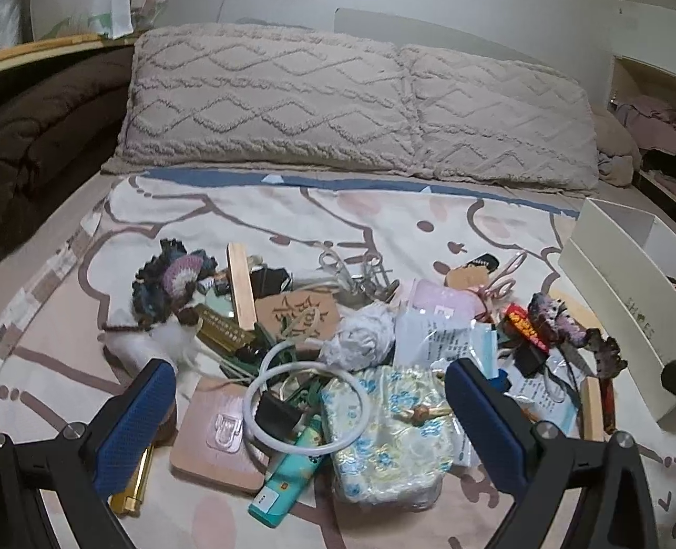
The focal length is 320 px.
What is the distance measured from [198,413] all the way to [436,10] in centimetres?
133.1

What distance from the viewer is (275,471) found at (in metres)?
0.173

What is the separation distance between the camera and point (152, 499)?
0.141m

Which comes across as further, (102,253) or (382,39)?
(382,39)

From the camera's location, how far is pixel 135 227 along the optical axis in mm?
343

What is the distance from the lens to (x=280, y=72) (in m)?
0.567

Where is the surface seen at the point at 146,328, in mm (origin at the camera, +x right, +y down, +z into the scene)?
(-142, 41, 209)

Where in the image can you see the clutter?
(310,360)

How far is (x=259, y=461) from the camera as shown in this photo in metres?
0.176

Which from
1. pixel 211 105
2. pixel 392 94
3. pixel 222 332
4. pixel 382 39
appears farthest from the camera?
pixel 382 39

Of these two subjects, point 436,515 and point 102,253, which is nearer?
point 436,515

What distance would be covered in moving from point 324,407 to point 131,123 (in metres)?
0.646

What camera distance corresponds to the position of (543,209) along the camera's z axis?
19.75 inches

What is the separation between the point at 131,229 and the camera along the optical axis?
33.8 centimetres

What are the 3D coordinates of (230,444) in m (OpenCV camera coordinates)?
(-0.067, 0.110, 0.179)

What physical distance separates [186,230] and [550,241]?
21.87 inches

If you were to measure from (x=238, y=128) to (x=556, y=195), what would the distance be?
79.6 centimetres

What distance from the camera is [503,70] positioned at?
676 millimetres
